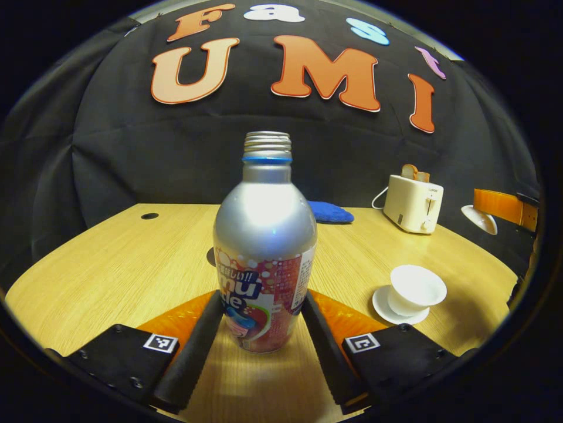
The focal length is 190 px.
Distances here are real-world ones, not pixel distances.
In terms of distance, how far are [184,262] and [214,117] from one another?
444 millimetres

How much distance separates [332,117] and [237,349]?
2.078 ft

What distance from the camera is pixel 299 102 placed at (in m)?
0.461

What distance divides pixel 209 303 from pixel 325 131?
57.1 centimetres

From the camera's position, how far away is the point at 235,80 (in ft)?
1.318

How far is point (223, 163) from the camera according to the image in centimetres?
52.7

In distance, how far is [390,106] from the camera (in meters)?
0.472

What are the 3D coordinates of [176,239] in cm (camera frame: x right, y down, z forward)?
(-21.4, 6.7, 33.8)

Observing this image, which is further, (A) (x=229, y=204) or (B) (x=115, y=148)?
(B) (x=115, y=148)

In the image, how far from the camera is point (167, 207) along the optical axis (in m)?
0.527

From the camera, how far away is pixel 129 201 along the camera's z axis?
517mm

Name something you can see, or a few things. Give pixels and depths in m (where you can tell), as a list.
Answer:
- wooden table [117,276]: 0.187 m
- white teacup [415,289]
- lid [478,219]
- silver water bottle [264,235]

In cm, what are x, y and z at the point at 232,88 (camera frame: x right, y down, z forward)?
(-12.5, -40.0, 41.3)

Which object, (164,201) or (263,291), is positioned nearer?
(263,291)

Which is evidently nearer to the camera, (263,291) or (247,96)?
(263,291)

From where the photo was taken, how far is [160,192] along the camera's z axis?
53.6 centimetres

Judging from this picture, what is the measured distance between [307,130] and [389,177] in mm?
347

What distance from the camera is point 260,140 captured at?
93 millimetres
